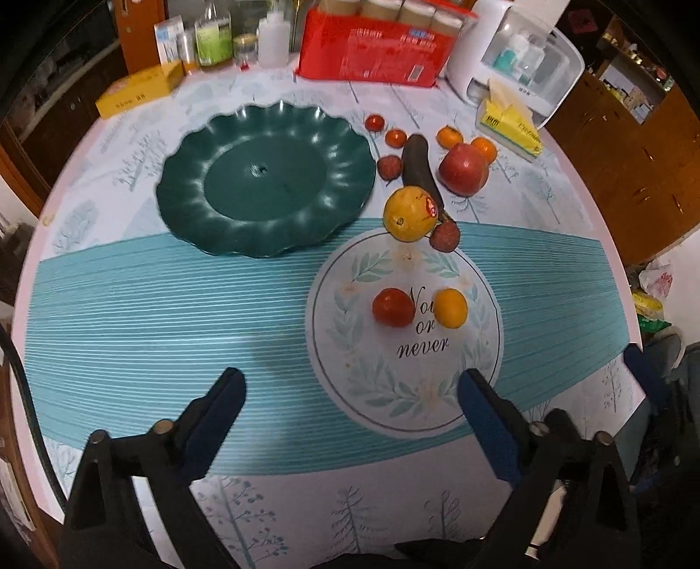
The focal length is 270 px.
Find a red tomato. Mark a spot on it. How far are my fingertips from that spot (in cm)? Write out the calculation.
Where the fingertips would meet: at (347, 366), depth ≈ 13.1 cm
Red tomato: at (392, 307), depth ≈ 21.5 cm
Forward = object depth − fingertip depth = 21.5 − 13.1 = 8.4 cm
Right of the fingertips ≈ 3.6 cm
Down from the fingertips ≈ -2.7 cm
Distance = √(forward² + right² + down²) = √(8.4² + 3.6² + (-2.7)²) = 9.5 cm
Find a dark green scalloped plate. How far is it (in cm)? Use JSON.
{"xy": [266, 180], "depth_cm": 25.9}
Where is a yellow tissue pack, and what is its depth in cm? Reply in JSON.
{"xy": [502, 113], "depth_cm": 34.7}
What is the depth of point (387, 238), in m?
0.266
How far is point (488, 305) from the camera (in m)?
0.261
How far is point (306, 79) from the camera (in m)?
0.360
